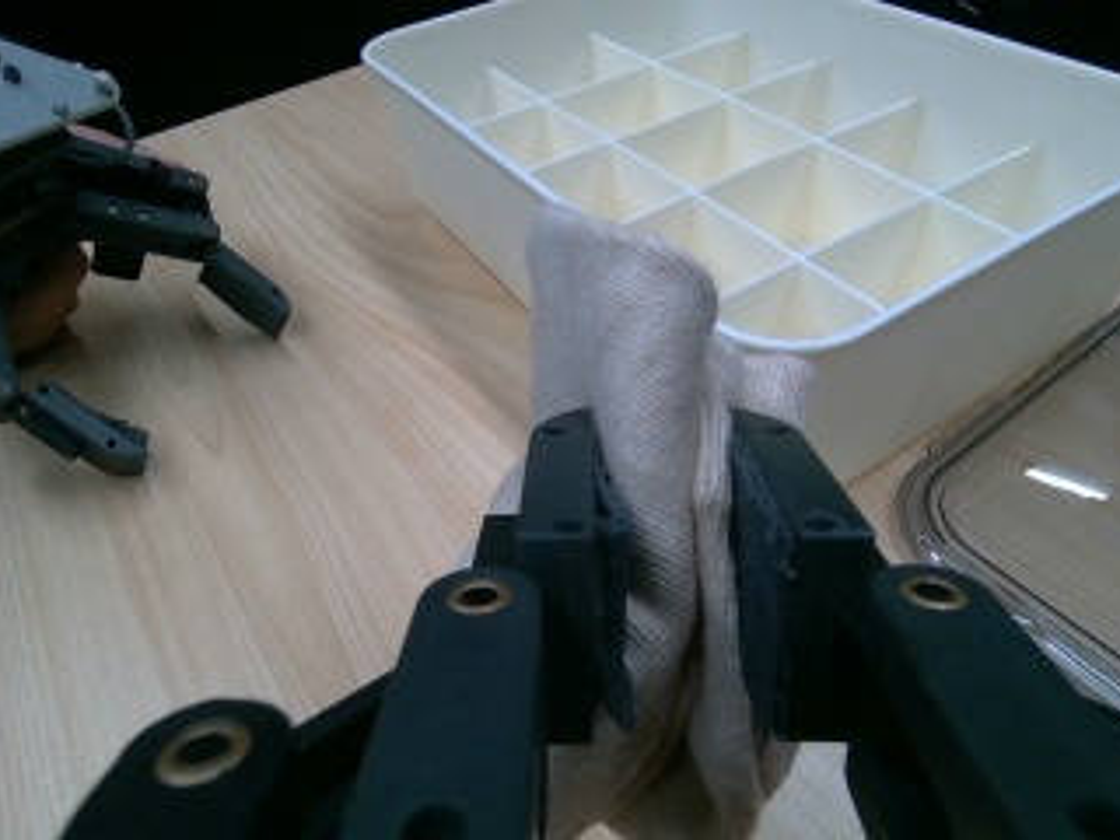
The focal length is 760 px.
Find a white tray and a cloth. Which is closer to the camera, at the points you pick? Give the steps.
White tray: pixel (838, 187), depth ≈ 30.8 cm
Cloth: pixel (680, 778), depth ≈ 9.8 cm
Depths: 9.8 < 30.8
Closer: cloth
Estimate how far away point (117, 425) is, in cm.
26.1
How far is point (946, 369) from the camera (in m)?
0.228
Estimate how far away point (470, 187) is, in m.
0.303
